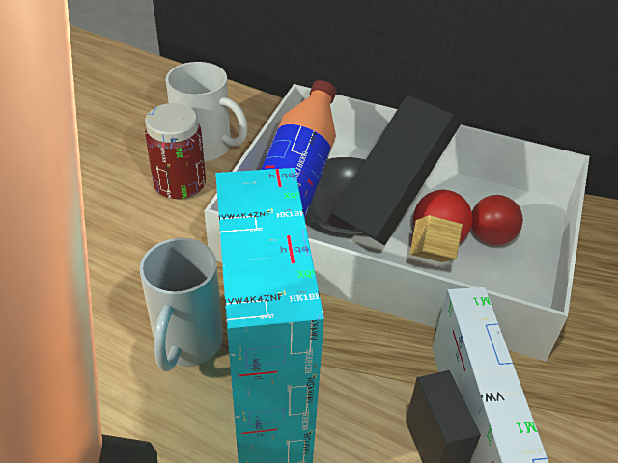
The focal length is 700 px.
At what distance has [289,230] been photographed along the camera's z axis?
50.8 centimetres

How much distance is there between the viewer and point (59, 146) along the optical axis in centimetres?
29.2

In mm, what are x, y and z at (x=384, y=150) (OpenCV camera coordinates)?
(84, -89, 776)

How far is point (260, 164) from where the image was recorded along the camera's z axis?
866mm

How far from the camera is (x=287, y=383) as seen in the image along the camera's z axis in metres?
0.501

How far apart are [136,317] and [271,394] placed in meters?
0.278

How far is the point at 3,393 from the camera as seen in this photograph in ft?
1.052

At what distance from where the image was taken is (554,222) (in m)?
0.856

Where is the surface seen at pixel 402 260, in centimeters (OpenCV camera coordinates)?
(10.7, 3.4, 80.2)

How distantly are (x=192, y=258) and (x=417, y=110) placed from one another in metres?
0.296

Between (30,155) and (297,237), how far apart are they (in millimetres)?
248

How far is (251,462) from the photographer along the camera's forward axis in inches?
22.73

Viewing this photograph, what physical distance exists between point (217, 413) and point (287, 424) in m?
0.141

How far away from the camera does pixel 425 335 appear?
0.733 meters

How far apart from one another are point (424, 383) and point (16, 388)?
0.370m

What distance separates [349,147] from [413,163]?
205mm

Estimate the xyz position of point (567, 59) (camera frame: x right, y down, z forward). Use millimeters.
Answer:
(416, -278, 1122)

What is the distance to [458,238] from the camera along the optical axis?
73.5 centimetres
